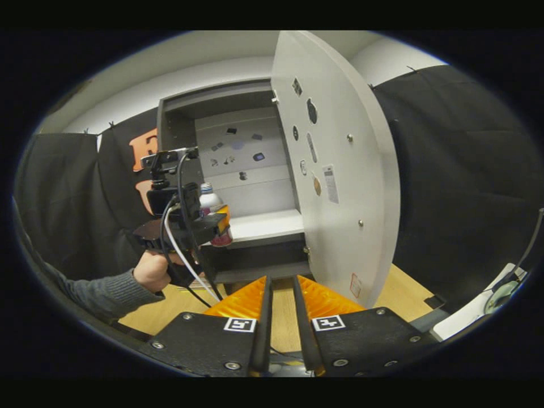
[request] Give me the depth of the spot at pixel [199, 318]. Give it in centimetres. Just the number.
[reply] 6.3
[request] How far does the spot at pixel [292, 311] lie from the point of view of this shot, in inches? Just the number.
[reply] 18.9
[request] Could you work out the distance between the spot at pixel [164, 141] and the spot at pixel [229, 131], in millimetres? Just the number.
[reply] 381
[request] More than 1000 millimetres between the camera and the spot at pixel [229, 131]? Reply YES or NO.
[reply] NO
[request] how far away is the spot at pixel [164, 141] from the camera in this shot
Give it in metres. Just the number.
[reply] 0.439
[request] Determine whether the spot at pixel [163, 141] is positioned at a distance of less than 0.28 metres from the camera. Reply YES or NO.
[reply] NO
